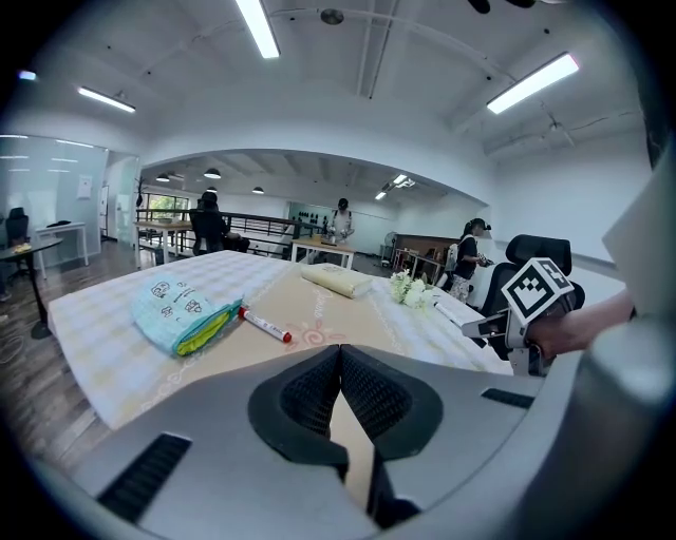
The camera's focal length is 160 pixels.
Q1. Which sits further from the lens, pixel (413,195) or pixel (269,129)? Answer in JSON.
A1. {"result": "pixel (413,195)"}

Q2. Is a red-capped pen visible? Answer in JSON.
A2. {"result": true}

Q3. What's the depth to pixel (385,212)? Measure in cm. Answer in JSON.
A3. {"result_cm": 511}

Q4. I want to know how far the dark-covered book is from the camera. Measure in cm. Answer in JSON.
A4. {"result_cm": null}

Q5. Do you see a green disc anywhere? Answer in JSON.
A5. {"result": false}

